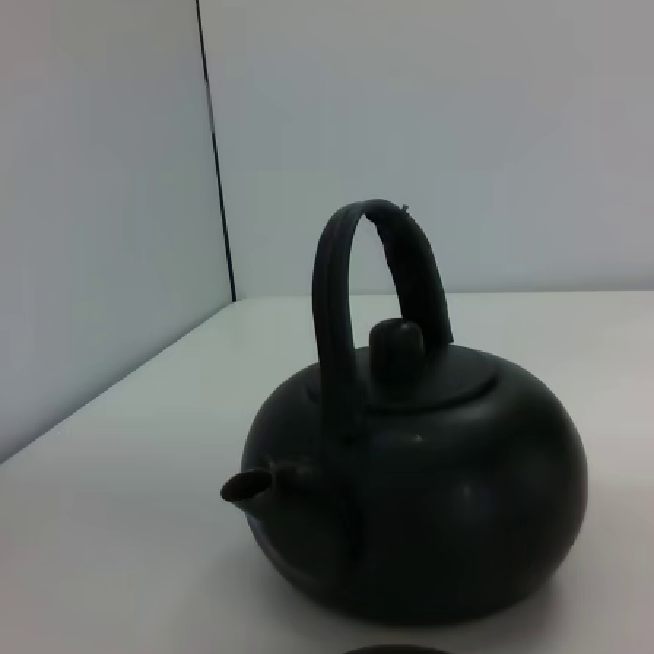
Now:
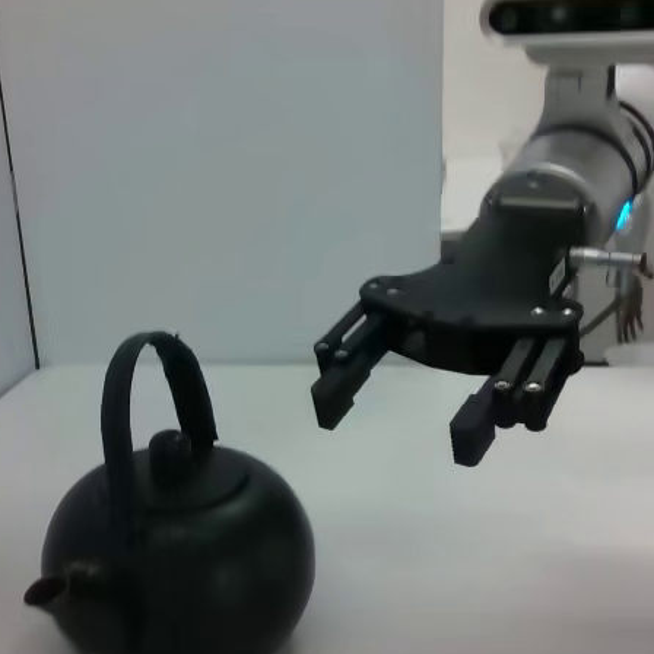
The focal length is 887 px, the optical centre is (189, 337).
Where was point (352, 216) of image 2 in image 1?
[607, 113]
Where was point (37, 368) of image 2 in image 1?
[233, 301]
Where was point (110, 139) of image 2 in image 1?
[315, 41]
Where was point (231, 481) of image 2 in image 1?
[475, 379]
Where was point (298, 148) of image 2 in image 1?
[540, 33]
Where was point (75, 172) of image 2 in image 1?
[276, 83]
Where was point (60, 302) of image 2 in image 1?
[258, 230]
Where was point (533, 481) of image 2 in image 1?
out of view
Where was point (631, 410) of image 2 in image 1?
out of view
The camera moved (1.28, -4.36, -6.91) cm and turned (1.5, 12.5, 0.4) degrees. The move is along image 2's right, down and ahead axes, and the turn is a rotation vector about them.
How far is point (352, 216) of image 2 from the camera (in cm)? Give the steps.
Same point in image 1: (607, 113)
Lens distortion: small
With the camera's turn undone = (607, 113) rotated by (-1.5, -12.5, -0.4) degrees = (386, 151)
Parallax in y = 151 - 216 = -65 px
Pixels from centre = 151 - 337 = -186 px
Depth = (focal length * move down - pixels from centre * move ahead) / parallax = (887 * (-4.36) - (-186) * (-6.91)) / (-65) = (-3867.32 - 1285.26) / (-65) = -5152.58 / (-65) = 79.3 cm
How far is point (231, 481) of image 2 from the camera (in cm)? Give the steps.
Same point in image 1: (475, 379)
Lens distortion: small
With the camera's turn undone = (475, 379) rotated by (-1.5, -12.5, -0.4) degrees = (273, 399)
Parallax in y = 399 - 481 = -82 px
Pixels from centre = 399 - 337 = 62 px
Depth = (focal length * move down - pixels from centre * move ahead) / parallax = (887 * (-4.36) - 62 * (-6.91)) / (-82) = (-3867.32 - (-428.42)) / (-82) = -3438.9 / (-82) = 41.9 cm
